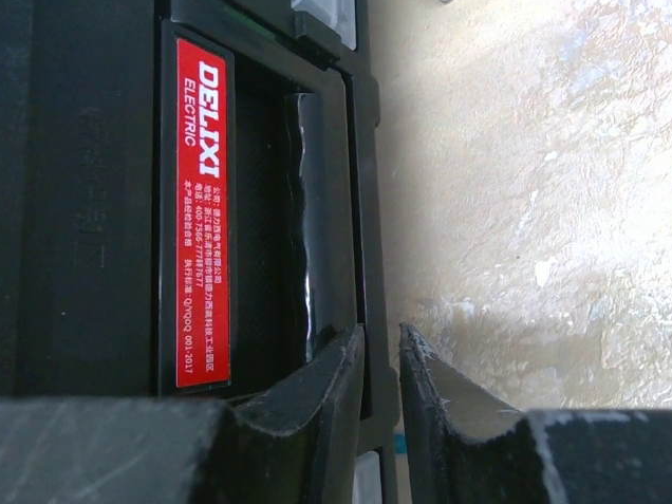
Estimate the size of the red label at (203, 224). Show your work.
Actual span ≈ 8.1 cm
Edges: (203, 48), (203, 385)
Span in the image = 385 - 48 = 337 px
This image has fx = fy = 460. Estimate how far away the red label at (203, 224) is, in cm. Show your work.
Depth = focal length × actual span / span in the image = 460 × 8.1 / 337 = 11.1 cm
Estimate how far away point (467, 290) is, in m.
0.213
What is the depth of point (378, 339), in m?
0.154
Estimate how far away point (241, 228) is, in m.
0.135
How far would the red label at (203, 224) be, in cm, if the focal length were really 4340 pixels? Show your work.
Depth = focal length × actual span / span in the image = 4340 × 8.1 / 337 = 104.3 cm
